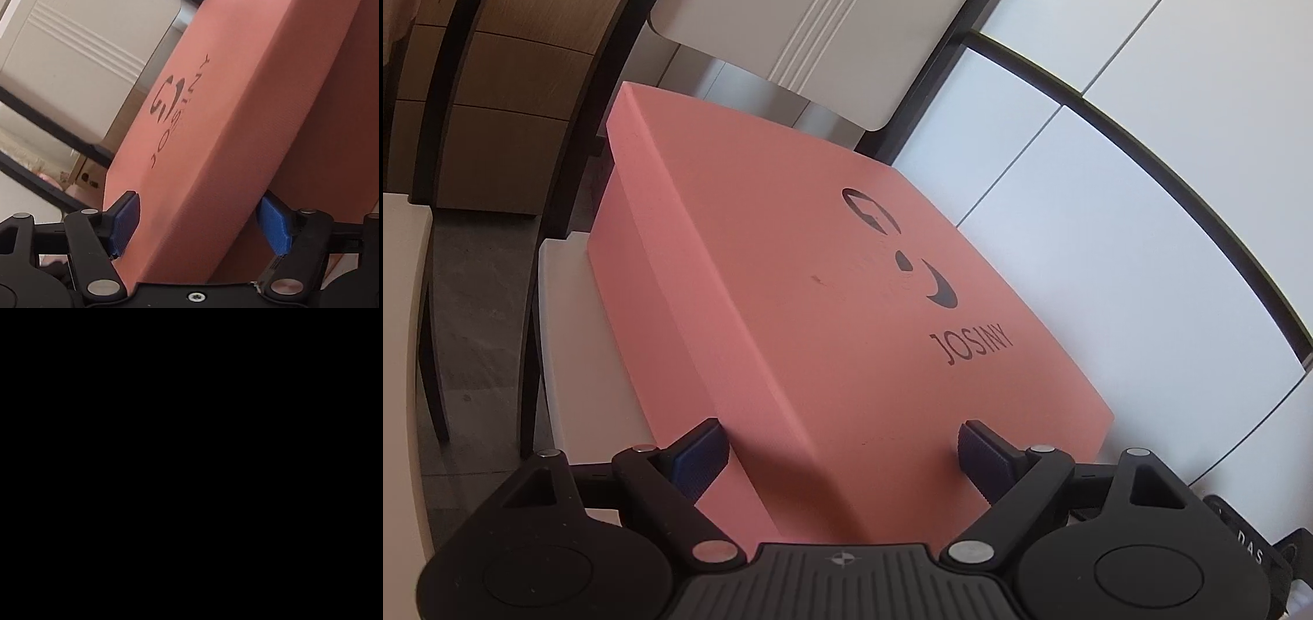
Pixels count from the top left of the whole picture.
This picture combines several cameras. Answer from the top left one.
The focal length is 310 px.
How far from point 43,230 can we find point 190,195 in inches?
2.20

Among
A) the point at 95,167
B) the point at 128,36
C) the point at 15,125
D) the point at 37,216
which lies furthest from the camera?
the point at 15,125

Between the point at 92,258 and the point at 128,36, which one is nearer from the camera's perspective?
the point at 92,258

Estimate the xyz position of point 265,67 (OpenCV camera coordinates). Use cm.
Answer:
(2.8, -3.2, 11.0)

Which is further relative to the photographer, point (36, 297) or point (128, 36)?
point (128, 36)

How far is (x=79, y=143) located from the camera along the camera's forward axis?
1.656 feet

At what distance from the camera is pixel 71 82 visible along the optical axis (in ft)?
1.583

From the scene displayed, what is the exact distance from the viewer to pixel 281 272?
6.5 cm

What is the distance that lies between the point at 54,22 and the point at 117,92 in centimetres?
16.5

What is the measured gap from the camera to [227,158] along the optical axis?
117 mm

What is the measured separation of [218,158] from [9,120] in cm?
147.5

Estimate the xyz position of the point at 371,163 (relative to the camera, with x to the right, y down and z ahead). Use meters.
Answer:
(0.120, 0.009, 0.183)

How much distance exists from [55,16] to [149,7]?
0.527 ft

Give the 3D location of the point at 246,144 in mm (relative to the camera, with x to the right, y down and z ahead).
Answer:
(21, -3, 117)

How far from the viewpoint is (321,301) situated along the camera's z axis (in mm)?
53

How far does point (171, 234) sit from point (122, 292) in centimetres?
6.4

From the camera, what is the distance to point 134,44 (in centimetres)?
47.1

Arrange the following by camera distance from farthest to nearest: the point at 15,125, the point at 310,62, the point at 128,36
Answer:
the point at 15,125
the point at 128,36
the point at 310,62

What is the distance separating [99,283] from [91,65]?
0.471 m

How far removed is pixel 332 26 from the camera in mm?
108

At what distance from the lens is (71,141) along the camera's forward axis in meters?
0.503

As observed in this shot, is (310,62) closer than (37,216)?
Yes

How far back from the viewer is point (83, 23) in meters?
0.458
